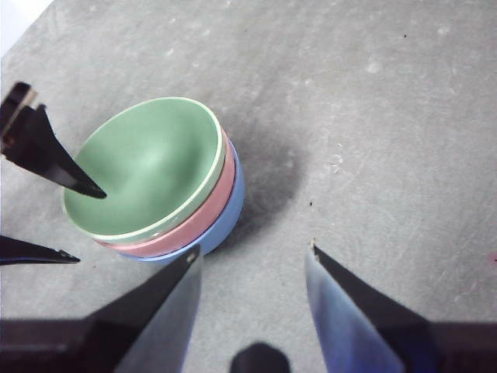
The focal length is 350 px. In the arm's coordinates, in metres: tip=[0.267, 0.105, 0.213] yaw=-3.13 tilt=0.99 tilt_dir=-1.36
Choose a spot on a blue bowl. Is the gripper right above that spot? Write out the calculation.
Blue bowl: pixel (211, 238)
Spot straight below the gripper: (323, 356)
Error right in the image ≈ -0.078 m
Error up in the image ≈ 0.083 m
Image right, in the arm's axes = (cos(yaw), sin(yaw)) = (cos(-3.13), sin(-3.13)) = (-1.000, -0.012)
Image up, in the arm's axes = (-sin(yaw), cos(yaw)) = (0.012, -1.000)
Move = error right × image right + error up × image up = -0.078 × (-1.000, -0.012) + 0.083 × (0.012, -1.000) = (0.079, -0.082) m
New position = tip + move = (0.267, 0.105) + (0.079, -0.082) = (0.346, 0.023) m
Distance to move = √(0.079² + (-0.082)²) = 0.114 m
Lined up (within 0.02 m)? 0.114 ≥ 0.02, so no
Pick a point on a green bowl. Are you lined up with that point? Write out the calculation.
Green bowl: pixel (156, 155)
Spot straight below the gripper: (323, 356)
Error right in the image ≈ -0.153 m
Error up in the image ≈ 0.191 m
Image right, in the arm's axes = (cos(yaw), sin(yaw)) = (cos(-3.13), sin(-3.13)) = (-1.000, -0.012)
Image up, in the arm's axes = (-sin(yaw), cos(yaw)) = (0.012, -1.000)
Move = error right × image right + error up × image up = -0.153 × (-1.000, -0.012) + 0.191 × (0.012, -1.000) = (0.155, -0.189) m
New position = tip + move = (0.267, 0.105) + (0.155, -0.189) = (0.422, -0.084) m
Distance to move = √(0.155² + (-0.189)²) = 0.244 m
Lined up (within 0.02 m)? 0.244 ≥ 0.02, so no
